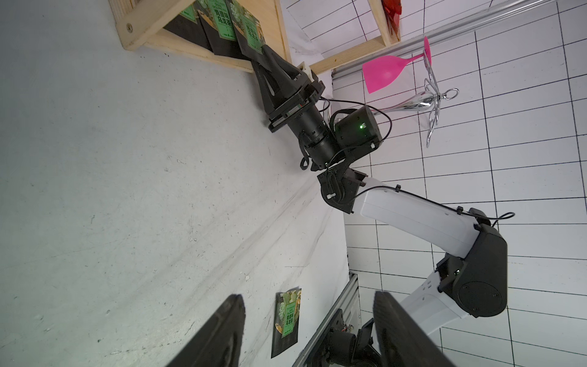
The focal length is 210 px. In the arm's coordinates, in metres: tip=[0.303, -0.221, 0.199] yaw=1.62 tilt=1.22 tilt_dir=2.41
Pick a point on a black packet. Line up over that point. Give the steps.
Black packet: pixel (212, 24)
Spot straight below the gripper: (116, 275)
Error right in the picture ≈ 0.030 m
Error up in the picture ≈ 0.268 m
Picture right, in the arm's axes = (cos(yaw), sin(yaw)) = (cos(1.62), sin(1.62)) = (-0.049, 0.999)
Picture up, in the arm's axes = (-sin(yaw), cos(yaw)) = (-0.999, -0.049)
Move = error right × picture right + error up × picture up = 0.030 × (-0.049, 0.999) + 0.268 × (-0.999, -0.049) = (-0.269, 0.017) m
Target = tip + move = (0.303, -0.221) + (-0.269, 0.017) = (0.034, -0.204) m
Length of the move = √((-0.269)² + 0.017²) = 0.270 m
Already lined up (within 0.02 m)? 0.270 ≥ 0.02, so no
